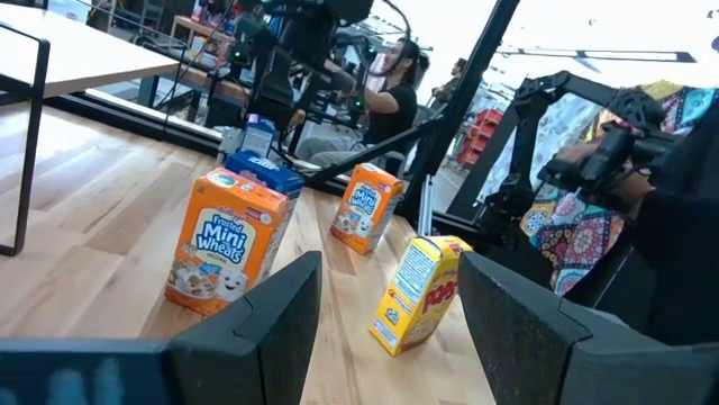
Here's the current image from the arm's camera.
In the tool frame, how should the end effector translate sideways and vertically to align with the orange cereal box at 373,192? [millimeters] The sideways and vertical offset from the gripper's axis to the orange cereal box at 373,192 is 6 mm right and 116 mm down.
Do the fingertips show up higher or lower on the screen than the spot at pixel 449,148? In the frame, the fingertips appear lower than the spot at pixel 449,148.
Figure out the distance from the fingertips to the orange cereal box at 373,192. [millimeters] Approximately 450 mm.
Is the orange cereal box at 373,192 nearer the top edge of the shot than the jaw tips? Yes.
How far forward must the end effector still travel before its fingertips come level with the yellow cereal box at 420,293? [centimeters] Roughly 21.1 cm ahead of the tips.
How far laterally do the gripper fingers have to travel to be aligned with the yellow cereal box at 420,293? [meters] For the yellow cereal box at 420,293: 0.047 m right.
